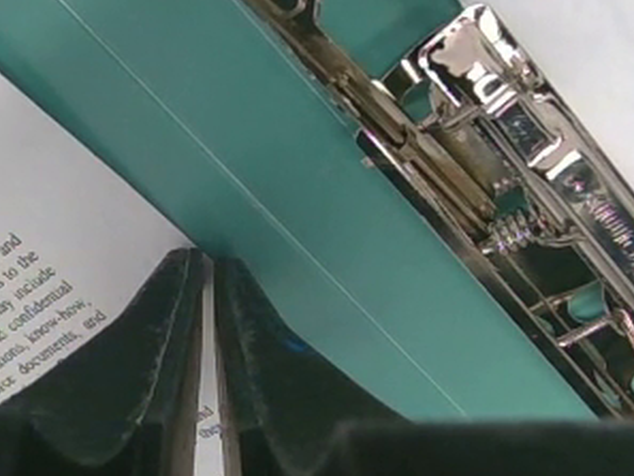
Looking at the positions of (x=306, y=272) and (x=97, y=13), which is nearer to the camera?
(x=97, y=13)

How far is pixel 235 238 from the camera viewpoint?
14.6 cm

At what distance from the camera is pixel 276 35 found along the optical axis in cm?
12.2

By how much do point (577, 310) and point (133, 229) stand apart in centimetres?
7.7

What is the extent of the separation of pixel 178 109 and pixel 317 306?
46 mm

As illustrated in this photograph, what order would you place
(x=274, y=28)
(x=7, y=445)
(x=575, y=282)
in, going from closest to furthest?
1. (x=7, y=445)
2. (x=274, y=28)
3. (x=575, y=282)

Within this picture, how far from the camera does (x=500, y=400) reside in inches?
6.65

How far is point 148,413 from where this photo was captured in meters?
0.081

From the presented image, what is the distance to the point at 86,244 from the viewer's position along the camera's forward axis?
14.4 centimetres

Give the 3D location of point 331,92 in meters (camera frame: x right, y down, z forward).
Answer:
(0.002, -0.022, 0.126)

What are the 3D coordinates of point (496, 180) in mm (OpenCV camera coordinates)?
(28, -9, 135)

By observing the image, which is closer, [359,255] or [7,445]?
[7,445]

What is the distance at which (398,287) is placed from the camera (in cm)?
15.3

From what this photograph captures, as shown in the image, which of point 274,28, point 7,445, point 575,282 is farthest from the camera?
point 575,282

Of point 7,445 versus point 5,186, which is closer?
point 7,445

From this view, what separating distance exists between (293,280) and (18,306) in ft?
0.167

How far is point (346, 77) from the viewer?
125 mm

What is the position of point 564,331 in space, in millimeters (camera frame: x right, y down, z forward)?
(42, 16, 151)

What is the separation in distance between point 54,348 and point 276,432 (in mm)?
94

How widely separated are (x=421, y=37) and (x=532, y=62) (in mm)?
16

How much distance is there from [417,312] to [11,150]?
0.077m

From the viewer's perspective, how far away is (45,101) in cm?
13.0

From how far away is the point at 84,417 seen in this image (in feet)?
0.252
